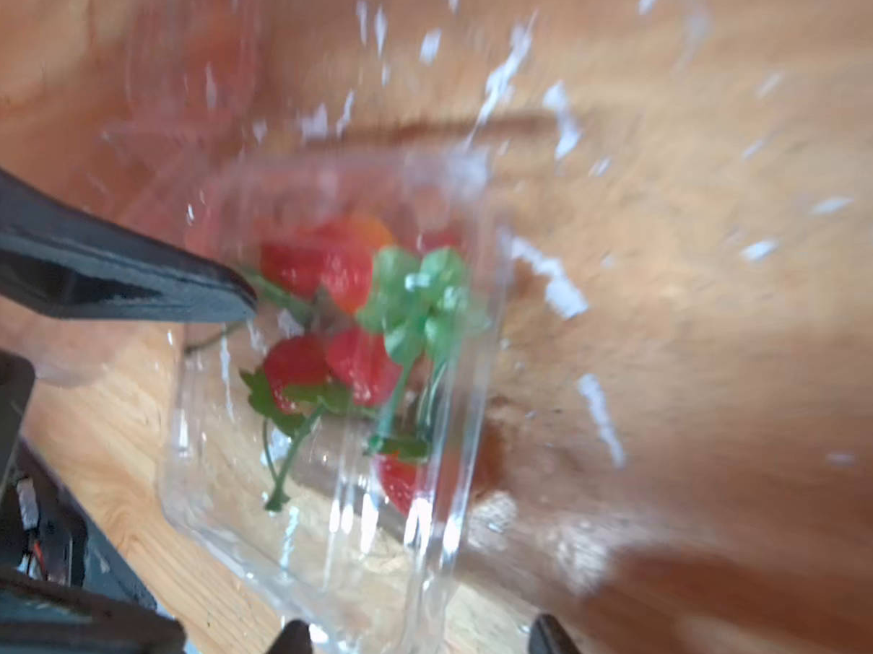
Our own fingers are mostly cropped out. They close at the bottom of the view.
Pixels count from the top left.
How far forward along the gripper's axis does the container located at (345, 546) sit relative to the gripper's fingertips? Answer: around 51 millimeters
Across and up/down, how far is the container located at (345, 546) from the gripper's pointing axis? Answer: left: 27 millimeters / down: 27 millimeters
